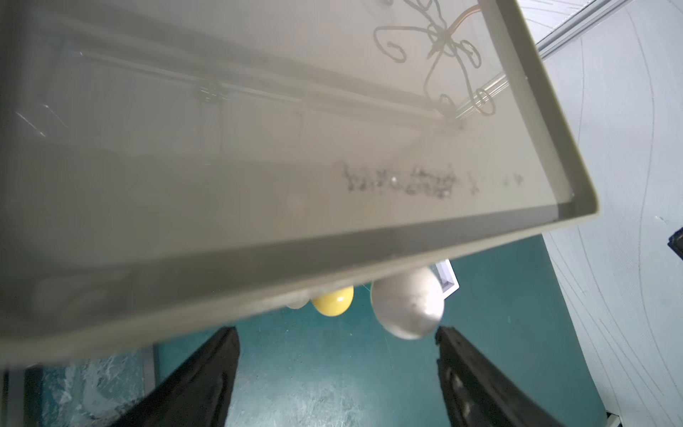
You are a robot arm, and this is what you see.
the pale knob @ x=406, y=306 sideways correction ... 1.0 inches right
